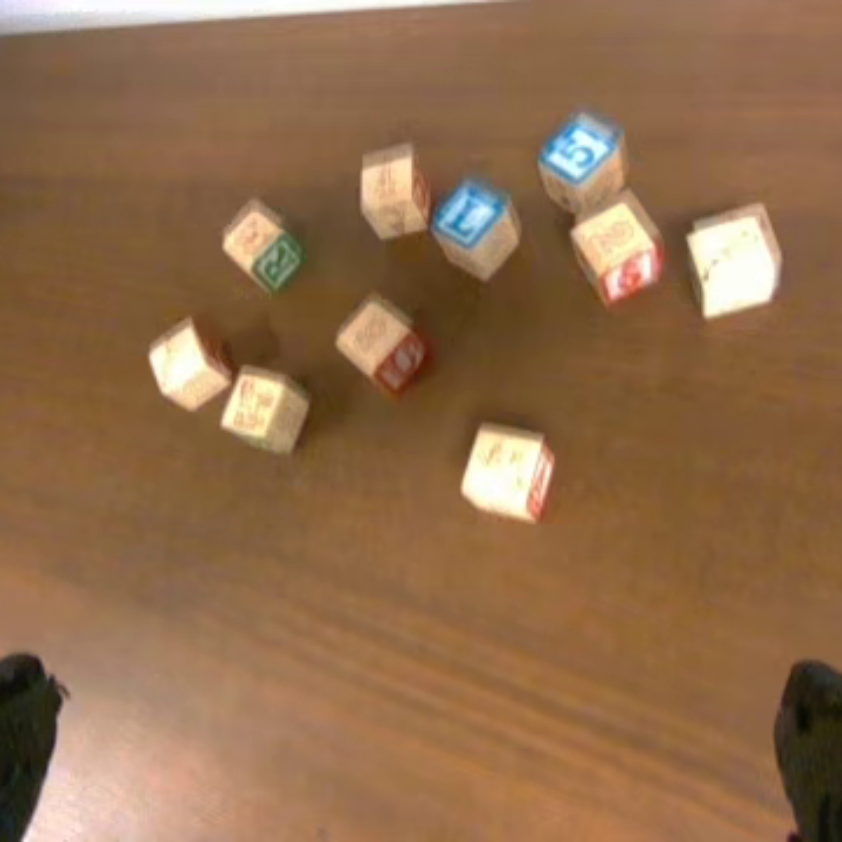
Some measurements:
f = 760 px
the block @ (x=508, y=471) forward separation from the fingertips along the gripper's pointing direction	22.3 cm
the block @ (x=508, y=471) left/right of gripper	right
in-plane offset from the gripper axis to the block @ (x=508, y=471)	right 4.1 cm and down 8.9 cm
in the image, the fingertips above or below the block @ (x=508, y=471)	below
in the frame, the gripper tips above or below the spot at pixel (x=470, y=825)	above
